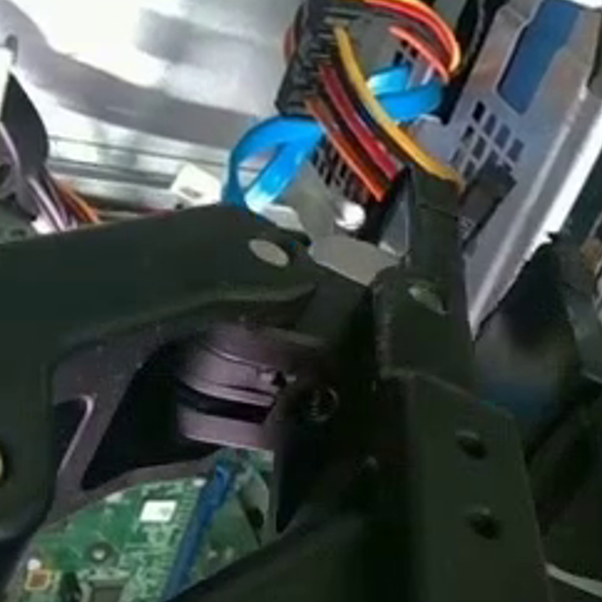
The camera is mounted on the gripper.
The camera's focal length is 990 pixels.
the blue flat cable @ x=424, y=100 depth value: 9 inches
